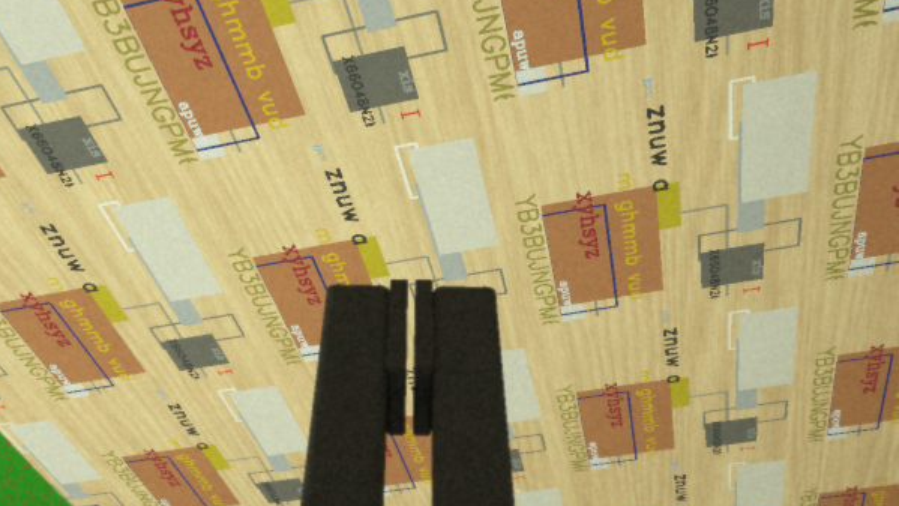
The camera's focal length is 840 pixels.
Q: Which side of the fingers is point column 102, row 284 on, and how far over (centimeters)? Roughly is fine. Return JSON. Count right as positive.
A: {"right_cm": -19}
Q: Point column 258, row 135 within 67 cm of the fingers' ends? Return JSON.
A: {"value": true}
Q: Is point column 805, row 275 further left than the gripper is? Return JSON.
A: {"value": false}
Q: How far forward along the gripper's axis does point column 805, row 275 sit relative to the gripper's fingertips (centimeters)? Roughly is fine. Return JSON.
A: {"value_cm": 27}
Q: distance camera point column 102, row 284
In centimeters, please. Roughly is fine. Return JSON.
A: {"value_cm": 50}
